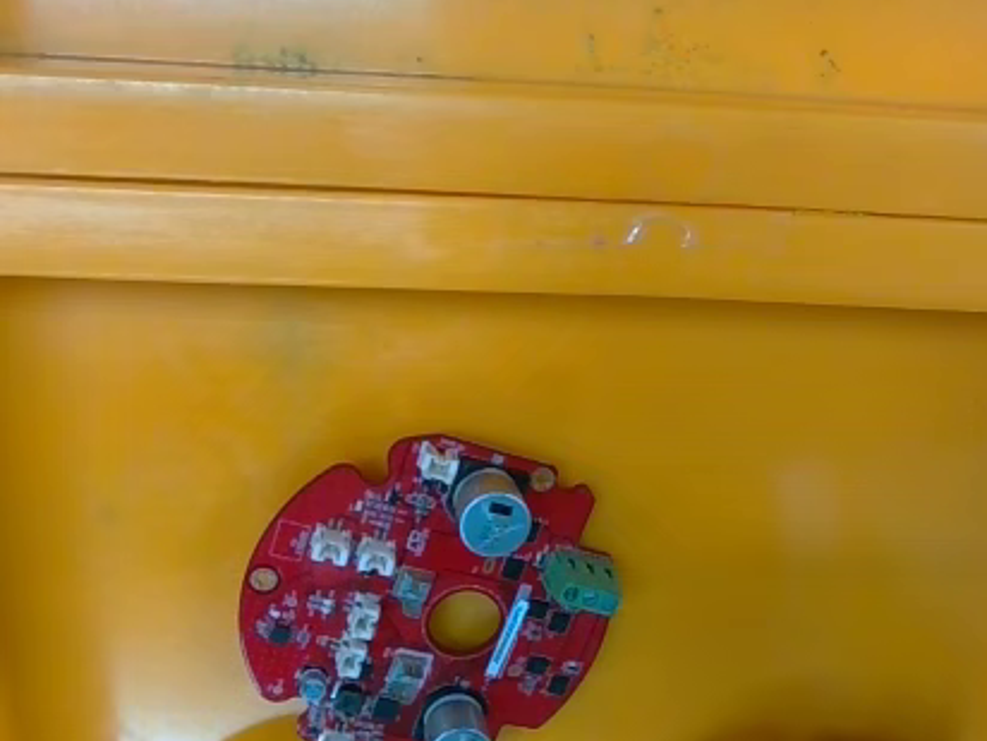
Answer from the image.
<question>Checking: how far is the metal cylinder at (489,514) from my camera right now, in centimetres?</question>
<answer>20.8 centimetres</answer>
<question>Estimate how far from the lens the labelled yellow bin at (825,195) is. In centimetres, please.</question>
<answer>15.2 centimetres</answer>
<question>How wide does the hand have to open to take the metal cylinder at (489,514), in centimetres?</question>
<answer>1.6 centimetres</answer>
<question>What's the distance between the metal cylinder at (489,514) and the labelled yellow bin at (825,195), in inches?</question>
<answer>3.9 inches</answer>
